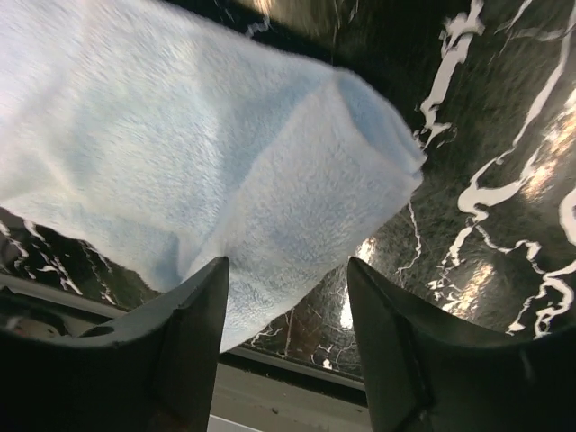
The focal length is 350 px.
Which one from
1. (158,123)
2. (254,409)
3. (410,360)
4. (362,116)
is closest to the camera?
(410,360)

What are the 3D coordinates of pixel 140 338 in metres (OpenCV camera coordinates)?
(-0.029, 0.023, 0.067)

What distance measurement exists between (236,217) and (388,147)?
6.9 cm

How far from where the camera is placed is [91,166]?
0.18m

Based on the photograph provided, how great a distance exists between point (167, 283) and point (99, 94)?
0.372 feet

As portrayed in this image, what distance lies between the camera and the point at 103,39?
0.14 metres

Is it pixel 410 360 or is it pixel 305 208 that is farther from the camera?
pixel 305 208

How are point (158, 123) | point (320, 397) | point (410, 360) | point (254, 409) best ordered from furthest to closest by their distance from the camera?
1. point (254, 409)
2. point (320, 397)
3. point (158, 123)
4. point (410, 360)

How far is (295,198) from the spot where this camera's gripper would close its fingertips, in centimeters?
3.0

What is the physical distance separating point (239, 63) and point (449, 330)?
121 millimetres

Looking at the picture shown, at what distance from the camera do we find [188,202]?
17.7 centimetres

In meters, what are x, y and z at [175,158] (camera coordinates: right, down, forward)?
(-0.055, -0.029, 0.167)

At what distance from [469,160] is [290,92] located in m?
0.08

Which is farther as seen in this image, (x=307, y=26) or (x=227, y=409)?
(x=227, y=409)

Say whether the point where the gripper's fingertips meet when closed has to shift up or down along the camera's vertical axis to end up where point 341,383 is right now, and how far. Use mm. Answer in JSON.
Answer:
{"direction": "down", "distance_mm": 116}

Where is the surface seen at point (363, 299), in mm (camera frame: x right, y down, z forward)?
(24, 27, 119)

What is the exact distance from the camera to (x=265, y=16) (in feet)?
0.44

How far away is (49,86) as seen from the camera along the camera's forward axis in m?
0.16

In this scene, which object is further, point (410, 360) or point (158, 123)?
point (158, 123)

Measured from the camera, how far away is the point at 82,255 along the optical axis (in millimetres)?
271

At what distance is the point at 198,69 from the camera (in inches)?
5.62

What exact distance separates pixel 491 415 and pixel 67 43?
18.7 cm

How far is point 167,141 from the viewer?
0.536ft

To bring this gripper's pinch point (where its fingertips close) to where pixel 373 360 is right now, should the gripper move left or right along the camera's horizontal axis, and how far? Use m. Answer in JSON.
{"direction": "right", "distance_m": 0.026}

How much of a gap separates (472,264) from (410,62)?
0.349ft

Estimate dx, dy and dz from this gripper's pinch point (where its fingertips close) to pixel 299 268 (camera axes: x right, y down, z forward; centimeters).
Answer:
(0.5, 0.2, 0.2)

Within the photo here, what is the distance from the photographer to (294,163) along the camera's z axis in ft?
0.44
